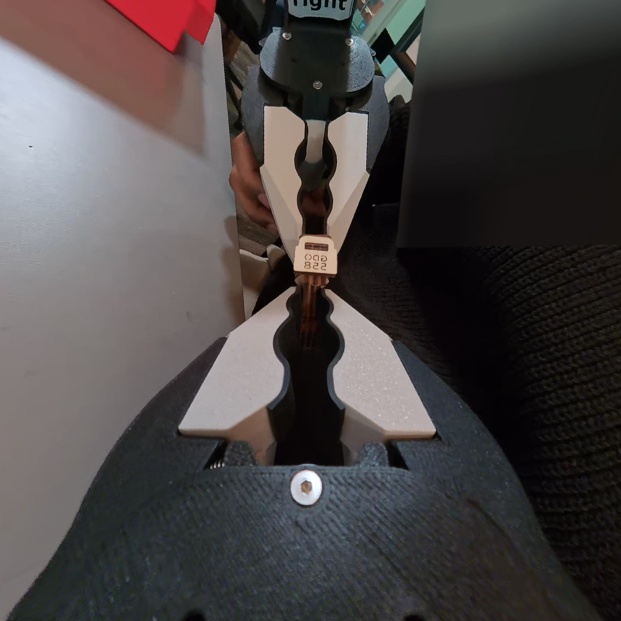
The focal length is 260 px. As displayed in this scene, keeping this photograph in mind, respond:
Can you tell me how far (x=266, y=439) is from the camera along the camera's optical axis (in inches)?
2.78

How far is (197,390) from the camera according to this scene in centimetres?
7.4

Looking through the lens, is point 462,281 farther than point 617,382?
Yes

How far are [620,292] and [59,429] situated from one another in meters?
0.250

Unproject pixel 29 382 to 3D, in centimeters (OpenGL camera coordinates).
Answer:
(-10.0, -2.6, -9.3)

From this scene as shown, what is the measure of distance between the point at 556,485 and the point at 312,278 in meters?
0.144

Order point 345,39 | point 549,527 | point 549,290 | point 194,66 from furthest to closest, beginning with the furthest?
point 194,66
point 345,39
point 549,290
point 549,527

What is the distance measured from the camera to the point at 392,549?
0.140 ft

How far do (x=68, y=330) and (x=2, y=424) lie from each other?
0.036 m

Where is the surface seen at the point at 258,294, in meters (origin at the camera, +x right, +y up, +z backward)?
(-0.043, 0.013, -0.217)

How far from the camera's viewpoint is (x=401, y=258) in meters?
0.250

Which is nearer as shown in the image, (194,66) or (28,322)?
(28,322)

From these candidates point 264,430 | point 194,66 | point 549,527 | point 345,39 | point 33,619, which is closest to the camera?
point 33,619

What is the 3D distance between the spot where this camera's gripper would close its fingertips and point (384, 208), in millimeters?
213

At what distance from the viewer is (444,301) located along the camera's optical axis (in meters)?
0.201

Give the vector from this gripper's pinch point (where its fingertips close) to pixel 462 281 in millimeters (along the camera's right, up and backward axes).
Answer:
(111, 7, -39)

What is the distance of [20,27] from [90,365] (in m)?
0.216

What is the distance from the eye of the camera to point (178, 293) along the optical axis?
0.149 m

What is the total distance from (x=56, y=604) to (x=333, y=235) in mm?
148

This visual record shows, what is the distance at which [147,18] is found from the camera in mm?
235

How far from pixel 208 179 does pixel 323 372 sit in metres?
0.179

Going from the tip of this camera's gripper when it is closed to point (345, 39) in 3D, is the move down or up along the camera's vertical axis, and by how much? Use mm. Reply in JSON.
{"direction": "up", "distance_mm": 161}

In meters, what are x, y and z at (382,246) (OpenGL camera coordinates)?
(0.075, 0.067, -0.273)

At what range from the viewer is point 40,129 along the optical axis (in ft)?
0.449

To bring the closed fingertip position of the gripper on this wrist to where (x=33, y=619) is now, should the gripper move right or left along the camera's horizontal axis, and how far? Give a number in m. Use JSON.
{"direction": "left", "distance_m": 0.041}

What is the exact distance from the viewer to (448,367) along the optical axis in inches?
7.02

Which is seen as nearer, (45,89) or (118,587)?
(118,587)
